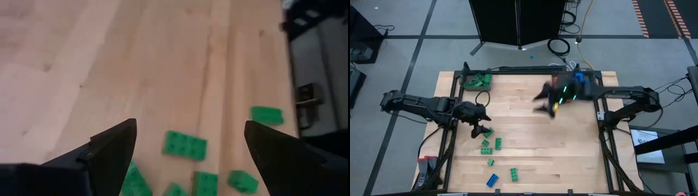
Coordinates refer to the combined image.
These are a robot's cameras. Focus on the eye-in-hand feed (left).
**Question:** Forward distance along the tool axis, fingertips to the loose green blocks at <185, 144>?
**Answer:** 4.9 inches

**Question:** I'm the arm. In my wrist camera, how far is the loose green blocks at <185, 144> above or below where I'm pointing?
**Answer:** 3.7 inches down

